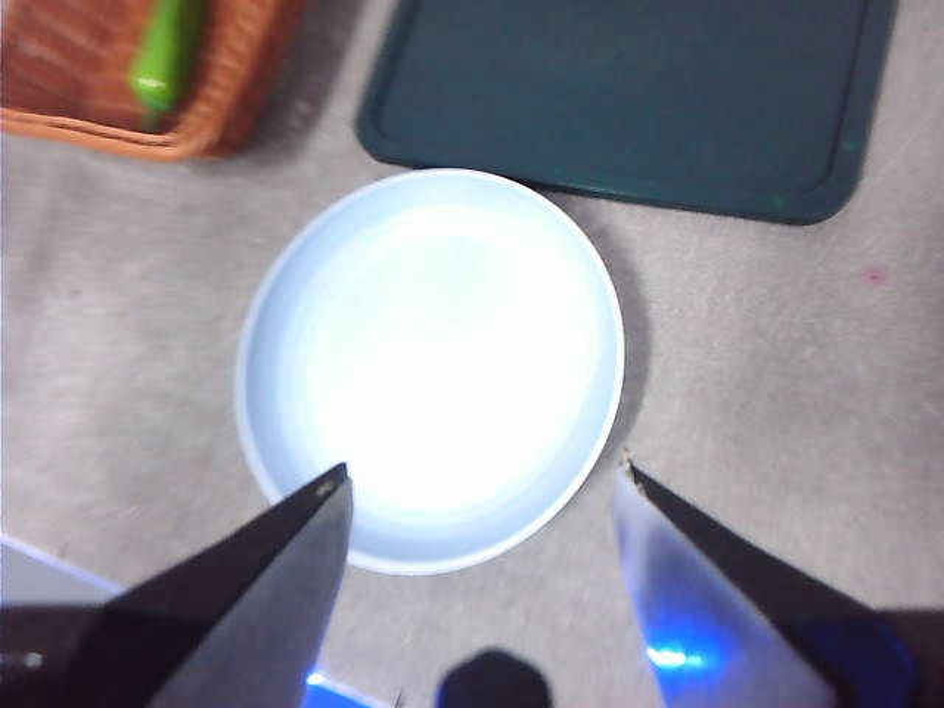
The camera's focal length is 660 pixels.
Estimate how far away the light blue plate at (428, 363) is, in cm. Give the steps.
Real size ≈ 19.8 cm
Edges: (282, 254), (584, 483)
Apparent size = √((584 − 282)² + (483 − 254)²) = 379 px
Depth = focal length × real size / apparent size = 660 × 19.8 / 379 = 34.5 cm
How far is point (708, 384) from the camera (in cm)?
30.5
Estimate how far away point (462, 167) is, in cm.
36.1
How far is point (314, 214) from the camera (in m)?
0.385
